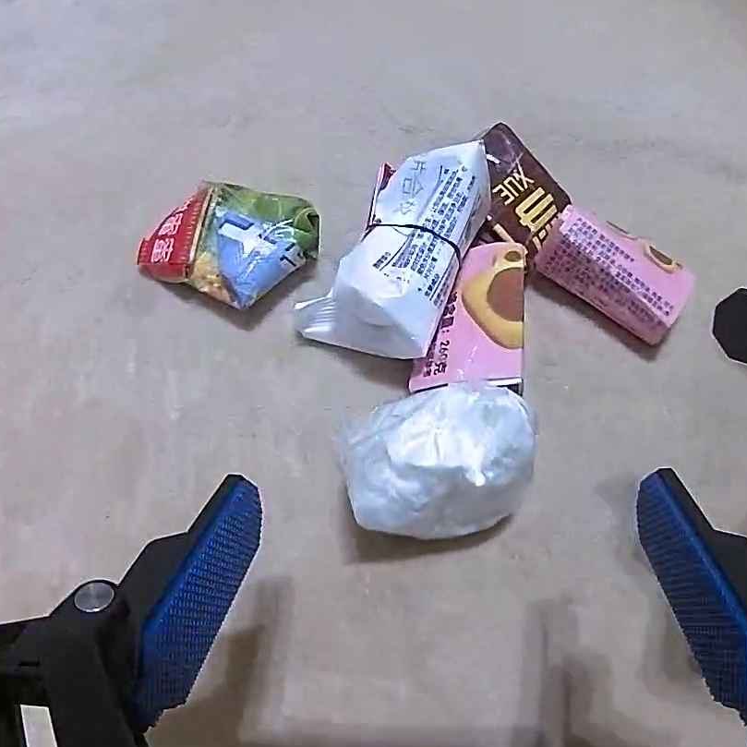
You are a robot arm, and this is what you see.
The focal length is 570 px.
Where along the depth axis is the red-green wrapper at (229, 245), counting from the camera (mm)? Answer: 198
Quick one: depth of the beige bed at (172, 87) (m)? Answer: 0.278
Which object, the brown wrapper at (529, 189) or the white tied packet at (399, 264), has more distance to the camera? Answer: brown wrapper
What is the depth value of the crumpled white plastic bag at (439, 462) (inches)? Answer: 5.7
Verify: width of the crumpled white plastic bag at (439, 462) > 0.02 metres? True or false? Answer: true
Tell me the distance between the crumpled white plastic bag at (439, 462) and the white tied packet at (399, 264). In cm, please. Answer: 7.0
